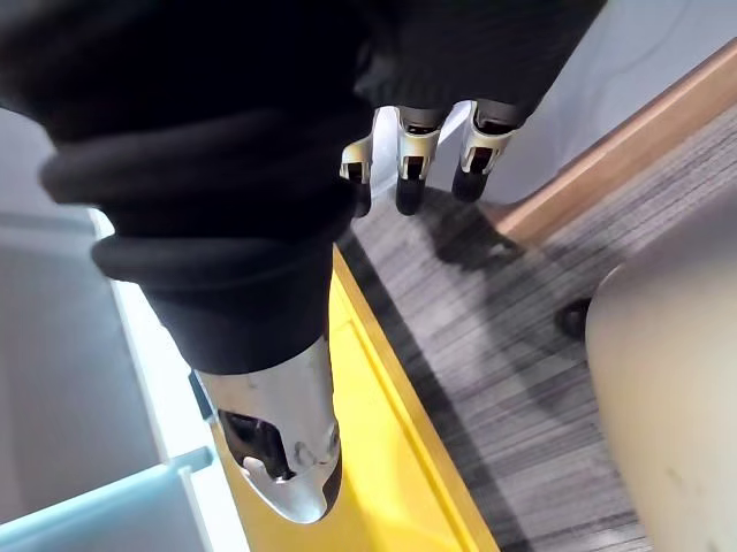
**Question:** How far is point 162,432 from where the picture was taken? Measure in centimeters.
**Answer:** Point 162,432 lies at roughly 99.2 cm from the camera.

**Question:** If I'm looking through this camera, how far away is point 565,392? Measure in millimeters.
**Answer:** Looking through the camera, point 565,392 is about 555 mm away.

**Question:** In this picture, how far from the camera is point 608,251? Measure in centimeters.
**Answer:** The distance from the camera to point 608,251 is 51.7 cm.

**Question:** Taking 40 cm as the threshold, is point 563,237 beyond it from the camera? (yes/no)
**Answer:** yes

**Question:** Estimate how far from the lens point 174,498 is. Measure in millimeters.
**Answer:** Point 174,498 lies at roughly 906 mm from the camera.

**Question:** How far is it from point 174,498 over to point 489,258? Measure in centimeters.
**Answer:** The distance of point 174,498 from point 489,258 is about 98.1 cm.

